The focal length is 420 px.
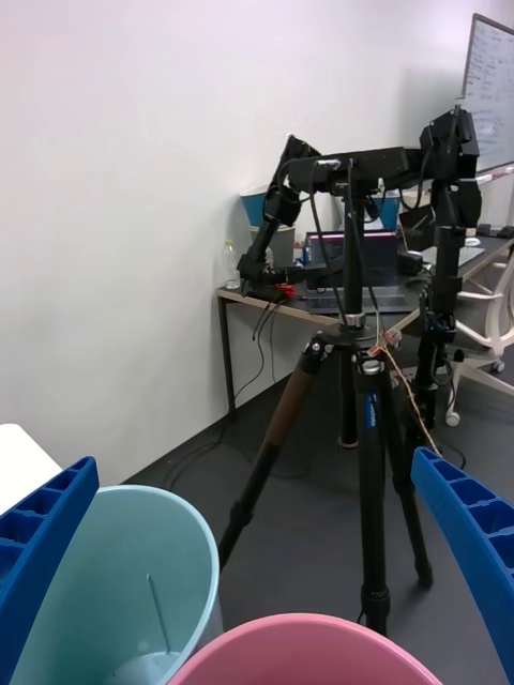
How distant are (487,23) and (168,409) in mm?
2961

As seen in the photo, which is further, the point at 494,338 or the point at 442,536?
the point at 494,338

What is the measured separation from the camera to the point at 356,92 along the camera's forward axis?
2117mm

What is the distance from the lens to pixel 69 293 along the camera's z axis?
1366 millimetres

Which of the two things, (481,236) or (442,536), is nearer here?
(442,536)

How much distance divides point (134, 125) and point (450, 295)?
3.991 feet

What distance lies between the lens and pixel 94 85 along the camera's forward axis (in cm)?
124.8

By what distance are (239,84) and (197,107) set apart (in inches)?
9.14

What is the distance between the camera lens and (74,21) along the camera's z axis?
116.4 centimetres

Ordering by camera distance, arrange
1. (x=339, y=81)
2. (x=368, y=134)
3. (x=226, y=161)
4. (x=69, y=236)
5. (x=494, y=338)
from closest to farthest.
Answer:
(x=69, y=236) < (x=226, y=161) < (x=494, y=338) < (x=339, y=81) < (x=368, y=134)

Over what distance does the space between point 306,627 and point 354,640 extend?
0.026 meters

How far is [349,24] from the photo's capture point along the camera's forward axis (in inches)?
76.86

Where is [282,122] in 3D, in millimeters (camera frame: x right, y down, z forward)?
(129, -973, 1818)

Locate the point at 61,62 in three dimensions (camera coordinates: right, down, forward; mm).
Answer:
(-539, -800, 1170)

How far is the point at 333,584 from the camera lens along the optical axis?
1313 millimetres

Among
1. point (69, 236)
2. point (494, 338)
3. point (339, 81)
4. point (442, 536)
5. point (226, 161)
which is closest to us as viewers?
point (69, 236)

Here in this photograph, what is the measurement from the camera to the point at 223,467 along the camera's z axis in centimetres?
179.2

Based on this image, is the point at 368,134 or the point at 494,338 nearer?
the point at 494,338

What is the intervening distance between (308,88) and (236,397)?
147.5cm

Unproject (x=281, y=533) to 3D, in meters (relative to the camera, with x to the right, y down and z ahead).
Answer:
(0.102, 0.673, 1.502)

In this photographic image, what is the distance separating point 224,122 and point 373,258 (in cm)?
78.2

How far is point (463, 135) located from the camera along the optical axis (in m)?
0.508

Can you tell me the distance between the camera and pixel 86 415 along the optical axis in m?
1.531
